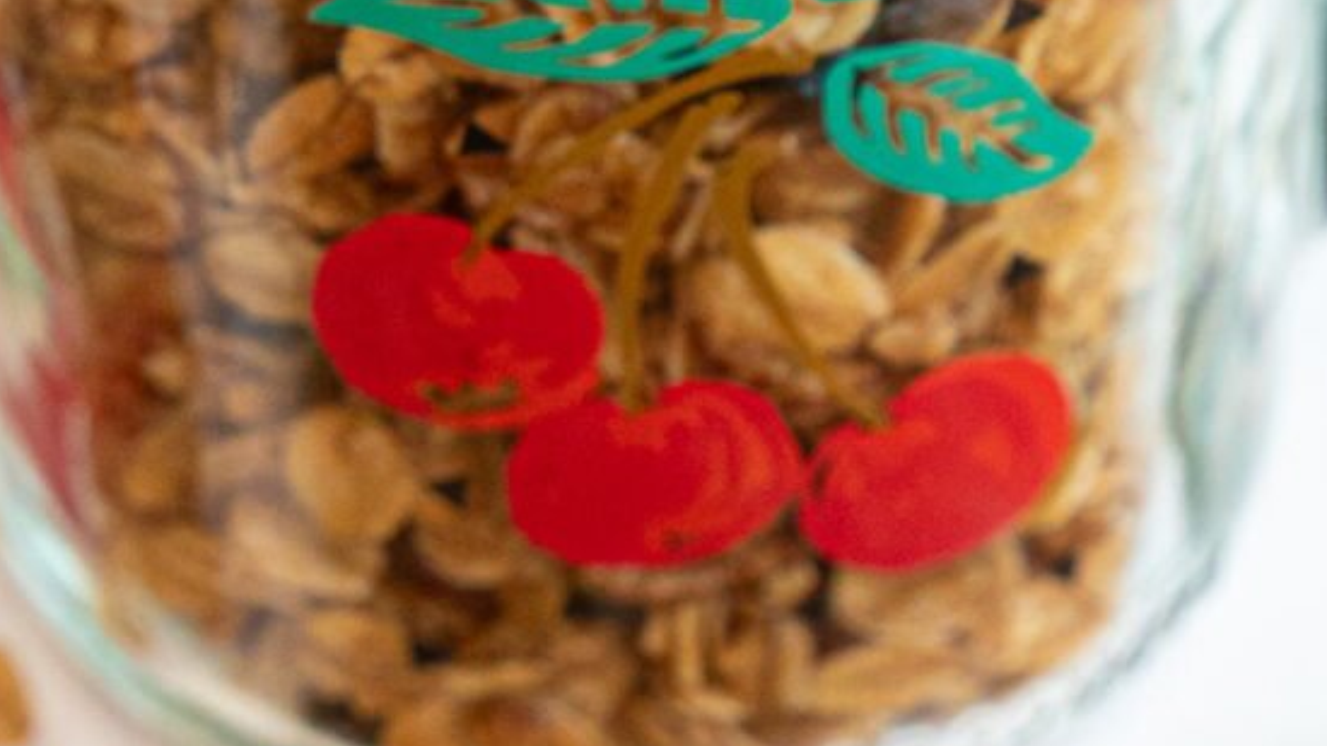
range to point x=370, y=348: 40.4 cm
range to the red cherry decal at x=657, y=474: 40.7 cm
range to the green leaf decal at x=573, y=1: 38.4 cm
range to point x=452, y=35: 38.7 cm
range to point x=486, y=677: 42.2 cm
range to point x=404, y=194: 39.8 cm
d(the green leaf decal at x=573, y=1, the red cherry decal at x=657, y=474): 3.2 cm
